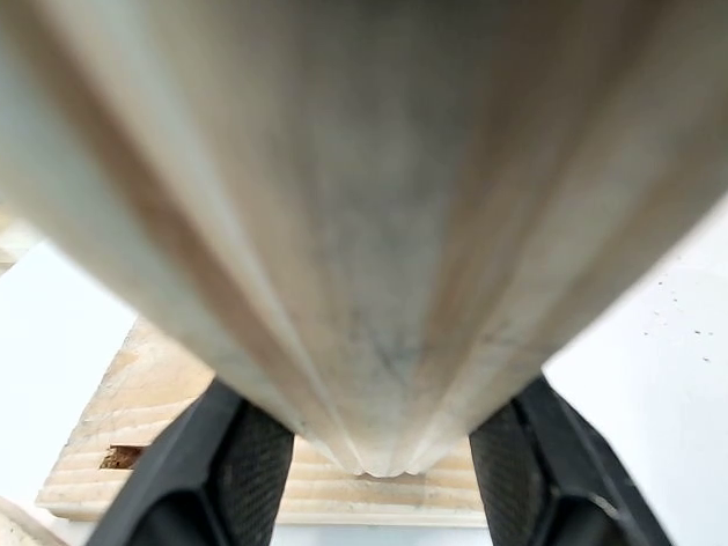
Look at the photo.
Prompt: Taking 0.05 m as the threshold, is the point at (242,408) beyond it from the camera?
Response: yes

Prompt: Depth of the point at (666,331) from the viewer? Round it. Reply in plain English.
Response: In this image, the depth of the point at (666,331) is roughly 0.19 m.

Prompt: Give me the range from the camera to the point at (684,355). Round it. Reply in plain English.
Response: The distance from the camera to the point at (684,355) is 0.18 m.

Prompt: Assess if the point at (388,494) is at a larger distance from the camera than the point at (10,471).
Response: no

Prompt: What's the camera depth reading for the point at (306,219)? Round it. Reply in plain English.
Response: In camera coordinates, the point at (306,219) has a depth of 0.04 m.

